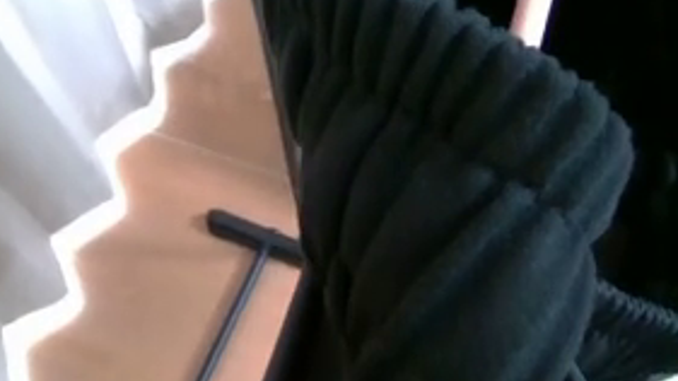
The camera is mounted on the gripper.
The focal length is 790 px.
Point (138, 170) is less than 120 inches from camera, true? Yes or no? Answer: Yes.
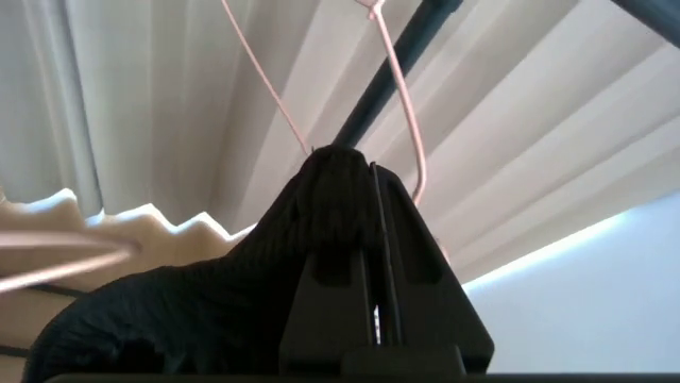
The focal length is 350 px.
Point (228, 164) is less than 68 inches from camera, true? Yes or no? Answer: Yes.
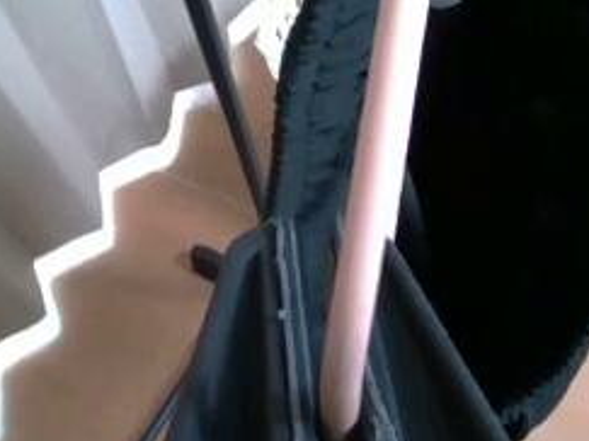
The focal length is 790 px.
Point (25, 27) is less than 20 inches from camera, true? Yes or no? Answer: No.
